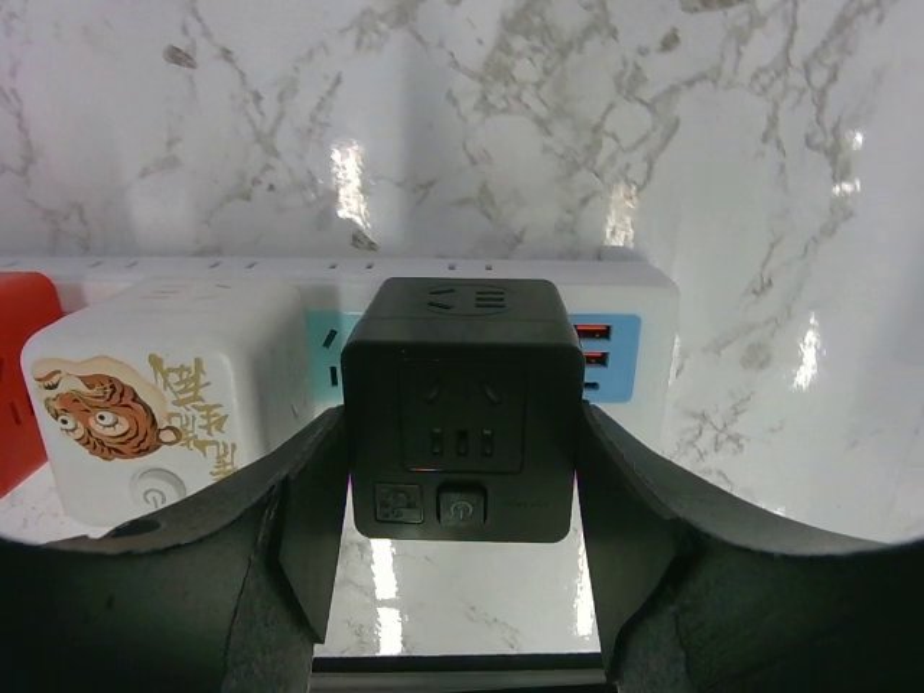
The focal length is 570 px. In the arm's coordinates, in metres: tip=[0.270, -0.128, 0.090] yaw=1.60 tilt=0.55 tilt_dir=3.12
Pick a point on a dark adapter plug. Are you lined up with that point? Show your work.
Dark adapter plug: at (464, 368)
Where the gripper would land: (463, 419)
Offset right in the image ~ 0.001 m
Offset up in the image ~ 0.018 m
Image right, in the arm's axes = (cos(yaw), sin(yaw)) = (cos(1.60), sin(1.60)) = (-0.029, 1.000)
Image up, in the arm's axes = (-sin(yaw), cos(yaw)) = (-1.000, -0.029)
Move = offset right * image right + offset up * image up = 0.001 * (-0.029, 1.000) + 0.018 * (-1.000, -0.029) = (-0.018, 0.000) m
New position = tip + move = (0.270, -0.128) + (-0.018, 0.000) = (0.252, -0.128) m
Distance to move = sqrt((-0.018)**2 + 0.000**2) = 0.018 m
Lined up (within 0.02 m)? 0.018 < 0.02, so yes
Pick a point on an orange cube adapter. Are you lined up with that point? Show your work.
Orange cube adapter: at (31, 306)
Where the gripper would land: (463, 419)
Offset right in the image ~ -0.134 m
Offset up in the image ~ 0.023 m
Image right, in the arm's axes = (cos(yaw), sin(yaw)) = (cos(1.60), sin(1.60)) = (-0.029, 1.000)
Image up, in the arm's axes = (-sin(yaw), cos(yaw)) = (-1.000, -0.029)
Move = offset right * image right + offset up * image up = -0.134 * (-0.029, 1.000) + 0.023 * (-1.000, -0.029) = (-0.019, -0.135) m
New position = tip + move = (0.270, -0.128) + (-0.019, -0.135) = (0.251, -0.263) m
Distance to move = sqrt((-0.019)**2 + (-0.135)**2) = 0.136 m
Lined up (within 0.02 m)? 0.136 >= 0.02, so no
